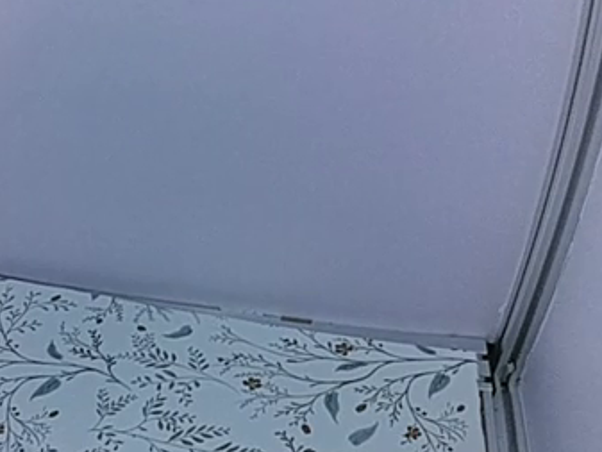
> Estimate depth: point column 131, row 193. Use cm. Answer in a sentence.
I'd say 54.1 cm.
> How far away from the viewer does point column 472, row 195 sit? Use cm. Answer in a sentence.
The camera is 50.3 cm from point column 472, row 195.
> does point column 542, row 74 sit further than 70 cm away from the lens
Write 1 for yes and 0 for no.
0
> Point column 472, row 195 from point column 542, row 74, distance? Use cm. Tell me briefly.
approx 11.9 cm
